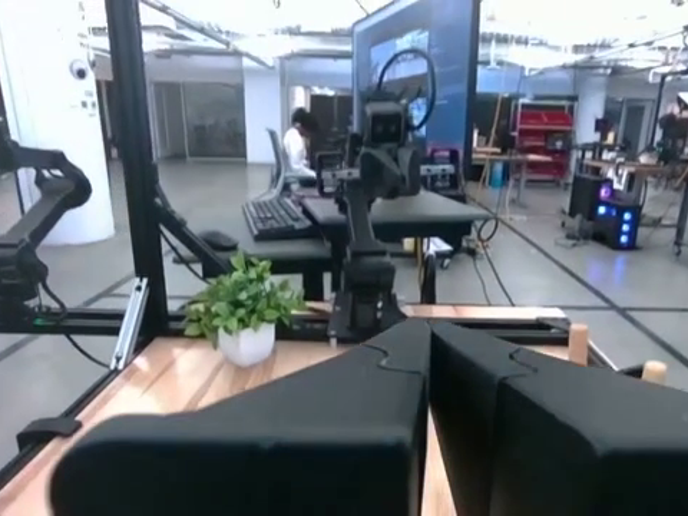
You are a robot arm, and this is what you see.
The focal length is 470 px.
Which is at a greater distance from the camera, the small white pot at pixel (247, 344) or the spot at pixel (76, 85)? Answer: The spot at pixel (76, 85).
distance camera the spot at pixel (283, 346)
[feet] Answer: 2.6ft.
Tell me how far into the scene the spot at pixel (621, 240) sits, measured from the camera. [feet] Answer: 15.3ft.
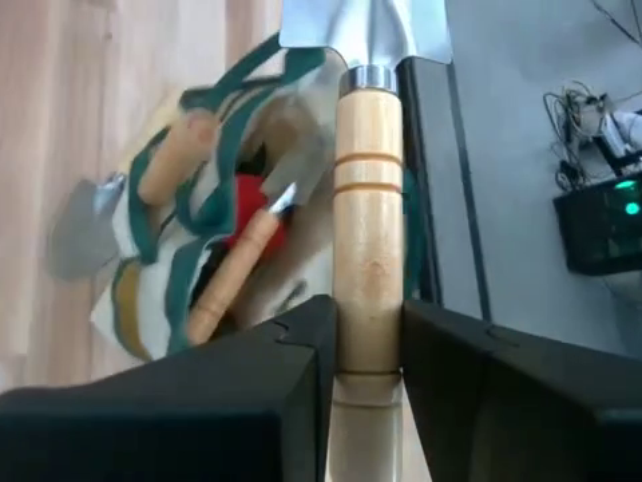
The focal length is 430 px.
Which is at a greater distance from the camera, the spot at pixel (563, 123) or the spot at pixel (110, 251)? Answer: The spot at pixel (563, 123).
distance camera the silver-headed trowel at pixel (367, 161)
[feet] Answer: 0.3ft.
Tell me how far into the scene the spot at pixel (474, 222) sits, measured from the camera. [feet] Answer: 7.5ft.
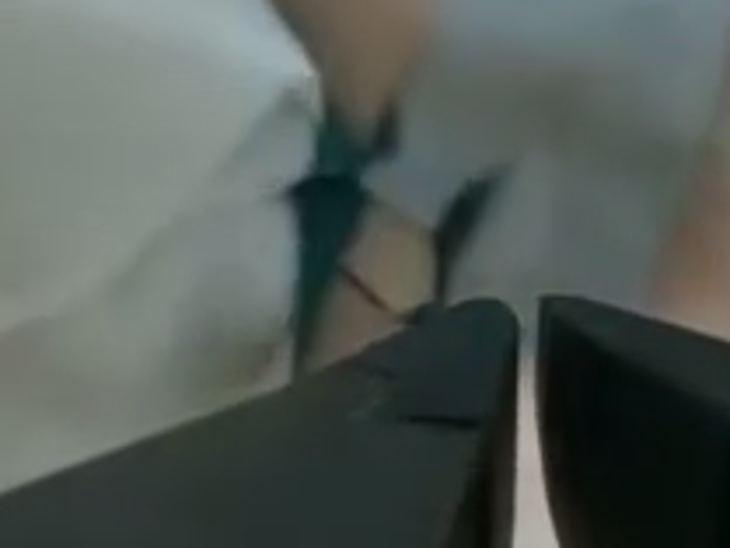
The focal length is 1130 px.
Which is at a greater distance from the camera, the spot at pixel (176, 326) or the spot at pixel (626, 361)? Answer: The spot at pixel (176, 326).
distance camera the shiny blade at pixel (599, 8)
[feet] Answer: 0.4ft.
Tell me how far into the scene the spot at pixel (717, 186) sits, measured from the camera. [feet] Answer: 0.4ft.
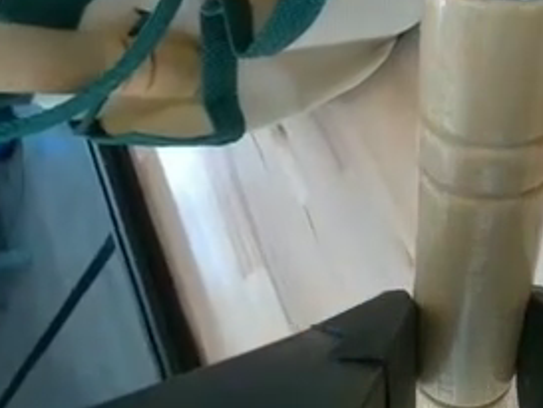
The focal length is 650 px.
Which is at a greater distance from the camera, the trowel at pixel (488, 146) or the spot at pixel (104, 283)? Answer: The spot at pixel (104, 283).
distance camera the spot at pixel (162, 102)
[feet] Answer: 0.6ft.
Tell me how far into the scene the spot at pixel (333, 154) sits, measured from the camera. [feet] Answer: 1.0ft.
